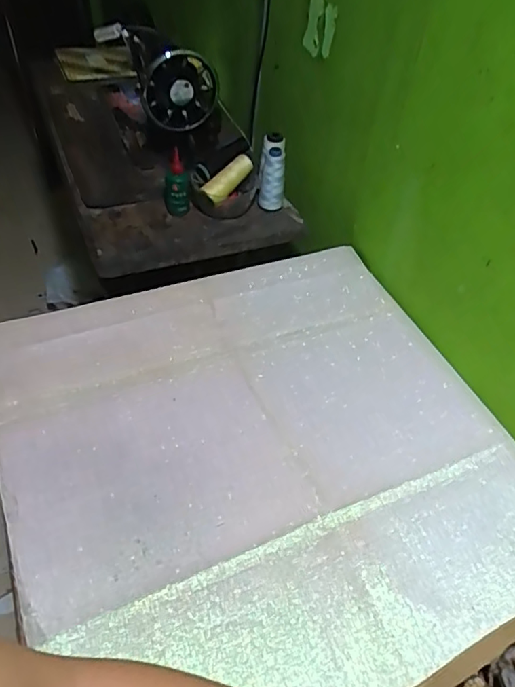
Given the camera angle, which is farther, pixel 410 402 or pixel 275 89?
pixel 275 89

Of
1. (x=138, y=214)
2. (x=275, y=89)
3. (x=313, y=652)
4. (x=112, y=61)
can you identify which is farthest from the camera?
(x=112, y=61)

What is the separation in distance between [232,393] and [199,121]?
0.603m

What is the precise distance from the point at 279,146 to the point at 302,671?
32.33 inches

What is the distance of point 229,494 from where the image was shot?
0.611m

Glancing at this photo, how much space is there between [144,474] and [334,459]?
23.0 cm

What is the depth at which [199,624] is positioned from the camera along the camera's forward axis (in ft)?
1.690

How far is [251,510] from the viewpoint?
60.0 centimetres

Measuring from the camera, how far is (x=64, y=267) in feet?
5.906

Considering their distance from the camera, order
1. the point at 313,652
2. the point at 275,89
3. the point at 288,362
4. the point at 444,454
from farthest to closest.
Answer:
the point at 275,89
the point at 288,362
the point at 444,454
the point at 313,652

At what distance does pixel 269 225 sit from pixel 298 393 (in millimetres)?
405

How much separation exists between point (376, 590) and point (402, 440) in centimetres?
19.9

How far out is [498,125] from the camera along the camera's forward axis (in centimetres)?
62.0

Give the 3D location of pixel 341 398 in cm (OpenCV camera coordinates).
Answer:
(11.5, 7.6, 72.6)

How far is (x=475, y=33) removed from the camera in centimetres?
61.3

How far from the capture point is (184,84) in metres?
0.964

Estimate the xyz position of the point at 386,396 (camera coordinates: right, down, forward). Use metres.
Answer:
(0.179, 0.073, 0.734)

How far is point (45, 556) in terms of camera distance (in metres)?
0.551

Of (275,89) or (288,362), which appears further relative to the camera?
(275,89)

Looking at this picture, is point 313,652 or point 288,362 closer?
point 313,652

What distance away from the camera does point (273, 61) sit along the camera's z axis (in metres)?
1.141

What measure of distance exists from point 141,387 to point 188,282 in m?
0.212

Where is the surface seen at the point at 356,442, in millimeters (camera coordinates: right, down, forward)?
(126, 127, 675)
